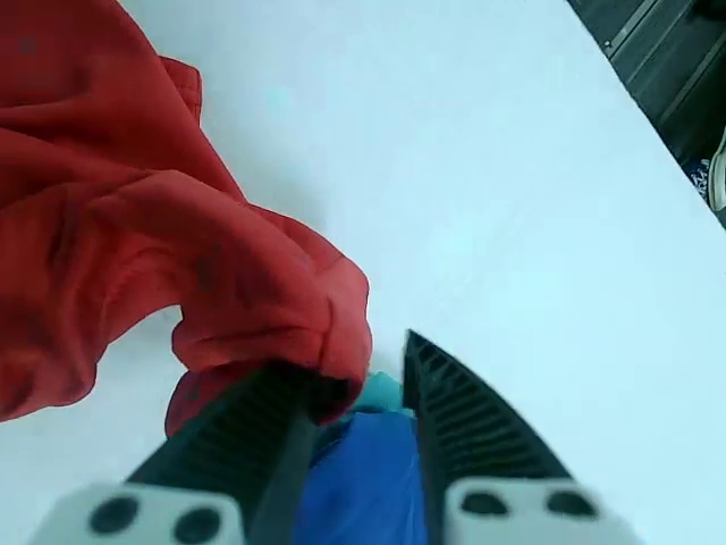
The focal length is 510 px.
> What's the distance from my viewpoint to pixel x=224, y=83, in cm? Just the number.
25.5
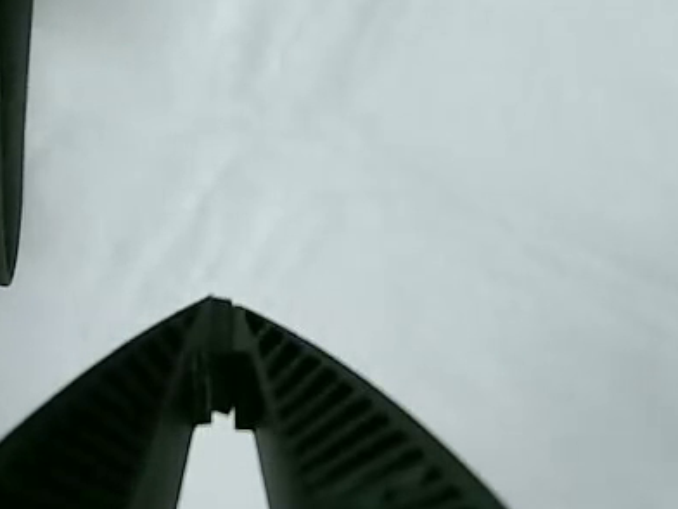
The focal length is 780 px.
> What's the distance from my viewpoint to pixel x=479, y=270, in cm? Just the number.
19.0
